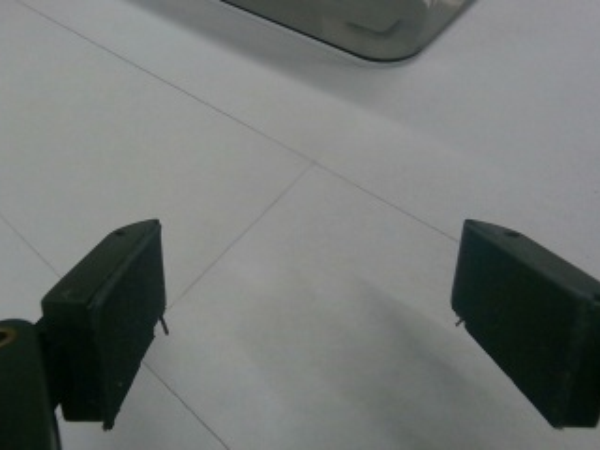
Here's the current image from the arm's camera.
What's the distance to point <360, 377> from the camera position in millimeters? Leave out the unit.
119
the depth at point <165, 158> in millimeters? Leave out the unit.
166
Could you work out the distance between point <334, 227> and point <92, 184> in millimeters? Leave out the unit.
99
